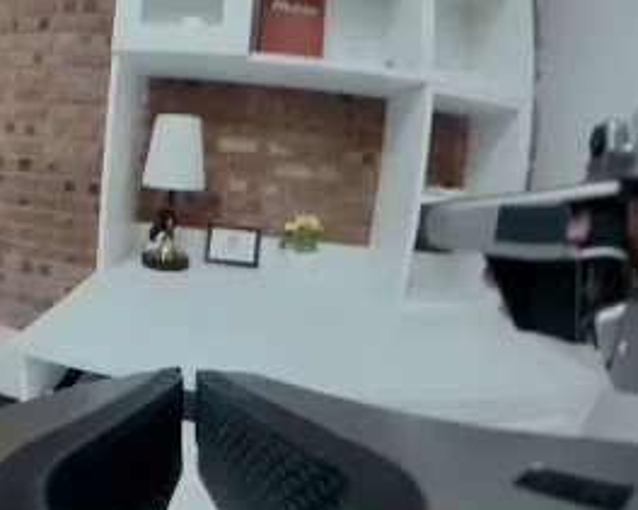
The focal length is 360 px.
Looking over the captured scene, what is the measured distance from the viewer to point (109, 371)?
44.4 centimetres

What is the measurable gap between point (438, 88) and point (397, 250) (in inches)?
15.36

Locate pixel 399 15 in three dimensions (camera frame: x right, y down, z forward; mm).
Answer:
(248, -604, 869)

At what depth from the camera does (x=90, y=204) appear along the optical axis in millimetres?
976

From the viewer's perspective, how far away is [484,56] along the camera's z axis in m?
1.00

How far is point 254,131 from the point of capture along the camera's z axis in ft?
3.38

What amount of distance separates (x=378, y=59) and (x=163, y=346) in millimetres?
935

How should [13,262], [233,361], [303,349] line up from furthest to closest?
[13,262], [303,349], [233,361]

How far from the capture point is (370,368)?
0.62m

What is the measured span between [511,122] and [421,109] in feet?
0.92

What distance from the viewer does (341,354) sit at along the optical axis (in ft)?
2.12

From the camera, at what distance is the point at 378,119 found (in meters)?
1.10

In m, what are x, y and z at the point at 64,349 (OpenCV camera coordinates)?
(-0.352, 0.153, 0.440)

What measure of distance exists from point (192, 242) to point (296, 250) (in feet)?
0.96

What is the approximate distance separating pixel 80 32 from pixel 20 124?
370 mm

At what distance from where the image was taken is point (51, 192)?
0.94 metres

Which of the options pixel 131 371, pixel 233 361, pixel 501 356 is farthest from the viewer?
pixel 501 356

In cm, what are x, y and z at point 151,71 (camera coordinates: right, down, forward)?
(-41.8, -48.4, 80.5)

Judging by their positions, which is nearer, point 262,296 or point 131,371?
point 131,371

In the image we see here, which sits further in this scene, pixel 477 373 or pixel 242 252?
pixel 242 252

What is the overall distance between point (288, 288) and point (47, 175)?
2.747ft

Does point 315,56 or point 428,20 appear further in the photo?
point 315,56

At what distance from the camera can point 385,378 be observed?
0.60m
